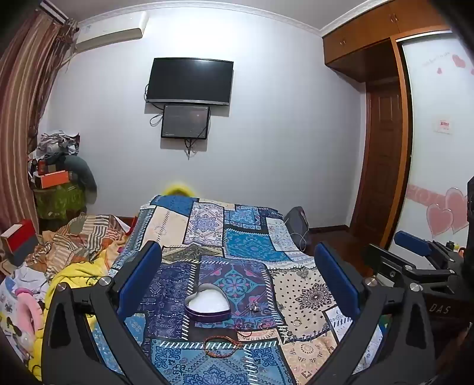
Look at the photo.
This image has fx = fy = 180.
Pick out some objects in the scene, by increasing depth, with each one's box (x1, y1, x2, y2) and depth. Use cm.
- heart-shaped box: [184, 283, 231, 323]; 30.6 cm
- small silver jewelry: [249, 301, 260, 312]; 36.8 cm
- black flat-screen television: [146, 58, 233, 105]; 129.6 cm
- small black monitor: [161, 104, 210, 139]; 140.4 cm
- gray backpack: [284, 206, 310, 251]; 171.6 cm

